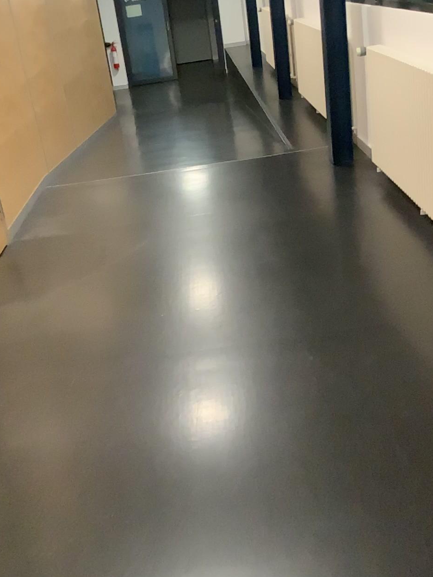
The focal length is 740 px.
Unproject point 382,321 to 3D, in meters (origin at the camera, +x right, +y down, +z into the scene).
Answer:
(0.68, 0.14, 3.03)

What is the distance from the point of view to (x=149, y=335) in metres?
3.21

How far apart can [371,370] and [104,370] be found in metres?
1.06

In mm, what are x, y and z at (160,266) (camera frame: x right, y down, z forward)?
(-304, -121, 3967)

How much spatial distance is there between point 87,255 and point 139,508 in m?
2.36

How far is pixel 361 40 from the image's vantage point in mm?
4956

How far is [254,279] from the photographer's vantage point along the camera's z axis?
3607 mm

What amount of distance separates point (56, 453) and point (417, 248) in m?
2.12

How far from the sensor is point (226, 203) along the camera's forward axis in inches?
190

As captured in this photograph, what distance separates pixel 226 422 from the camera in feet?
8.26

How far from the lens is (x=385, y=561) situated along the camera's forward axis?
185cm

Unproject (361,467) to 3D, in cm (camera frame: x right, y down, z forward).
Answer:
(43, 53, 220)

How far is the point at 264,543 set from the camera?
1.96 m

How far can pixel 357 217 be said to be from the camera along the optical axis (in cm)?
422

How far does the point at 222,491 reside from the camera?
2184 millimetres
